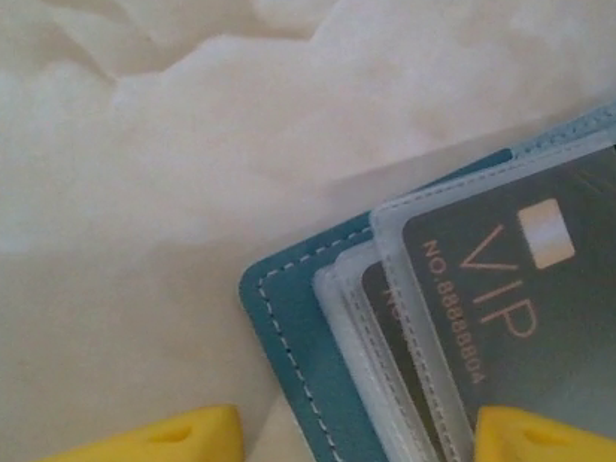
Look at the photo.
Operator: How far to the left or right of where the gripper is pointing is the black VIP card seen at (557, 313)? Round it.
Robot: 3cm to the right
